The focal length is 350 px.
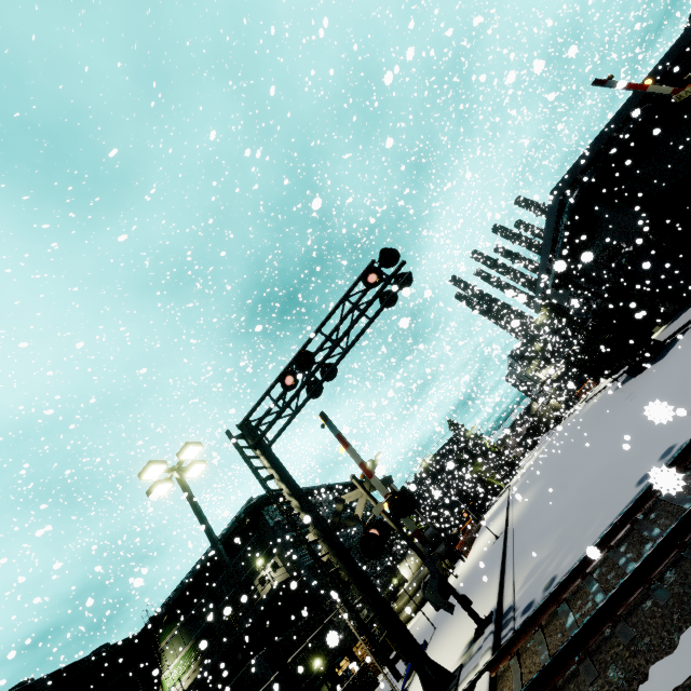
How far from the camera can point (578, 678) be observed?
4.46 m

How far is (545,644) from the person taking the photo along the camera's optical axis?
5.85 metres

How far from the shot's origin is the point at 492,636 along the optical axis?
7.84m

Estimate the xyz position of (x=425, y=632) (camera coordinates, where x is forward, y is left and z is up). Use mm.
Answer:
(17812, -4147, -14779)

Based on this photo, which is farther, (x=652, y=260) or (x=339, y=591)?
(x=652, y=260)

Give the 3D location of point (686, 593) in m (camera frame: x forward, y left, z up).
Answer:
(4.02, -3.96, -2.88)

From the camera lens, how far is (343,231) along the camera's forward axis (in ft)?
24.1

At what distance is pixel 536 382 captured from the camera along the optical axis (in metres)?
76.4

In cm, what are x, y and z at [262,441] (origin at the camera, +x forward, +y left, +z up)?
(1160, 277, -321)

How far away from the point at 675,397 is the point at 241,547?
3072 cm

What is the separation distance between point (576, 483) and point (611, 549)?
9.49m

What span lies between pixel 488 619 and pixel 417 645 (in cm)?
208

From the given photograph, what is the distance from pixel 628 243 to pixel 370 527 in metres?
26.7

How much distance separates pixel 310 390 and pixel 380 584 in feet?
97.1

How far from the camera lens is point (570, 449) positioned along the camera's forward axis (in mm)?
23891

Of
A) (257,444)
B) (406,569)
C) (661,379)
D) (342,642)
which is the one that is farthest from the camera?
(406,569)

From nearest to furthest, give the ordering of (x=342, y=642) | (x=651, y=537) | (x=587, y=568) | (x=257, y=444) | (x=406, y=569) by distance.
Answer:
(x=651, y=537), (x=587, y=568), (x=257, y=444), (x=342, y=642), (x=406, y=569)

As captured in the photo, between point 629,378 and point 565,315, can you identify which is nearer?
point 629,378

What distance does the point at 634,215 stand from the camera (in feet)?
70.3

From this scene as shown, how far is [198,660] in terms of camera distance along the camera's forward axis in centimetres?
2798

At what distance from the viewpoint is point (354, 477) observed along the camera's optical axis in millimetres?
11352

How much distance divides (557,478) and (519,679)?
16307mm

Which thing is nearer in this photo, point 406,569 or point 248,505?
point 248,505
